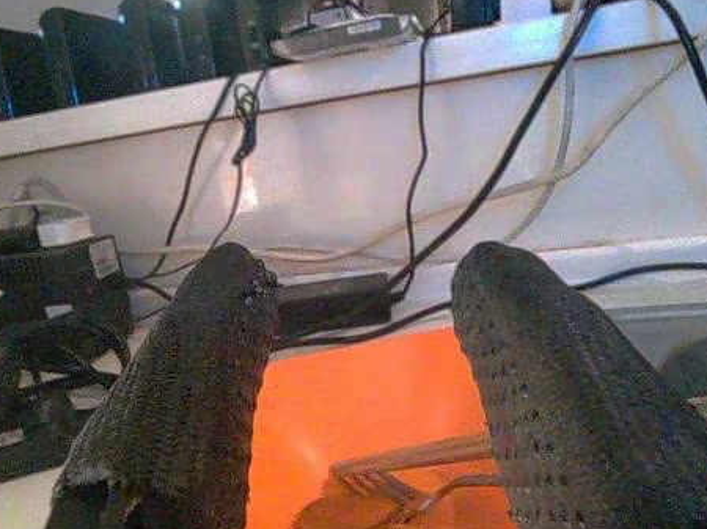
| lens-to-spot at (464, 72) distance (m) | 0.53 |
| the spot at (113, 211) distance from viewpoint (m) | 0.65 |
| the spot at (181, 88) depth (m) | 0.58 |
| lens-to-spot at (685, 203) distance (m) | 0.54 |
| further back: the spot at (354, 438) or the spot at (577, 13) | spot at (577, 13) |
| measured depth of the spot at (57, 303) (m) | 0.55 |
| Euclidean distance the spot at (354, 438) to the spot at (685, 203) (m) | 0.38 |
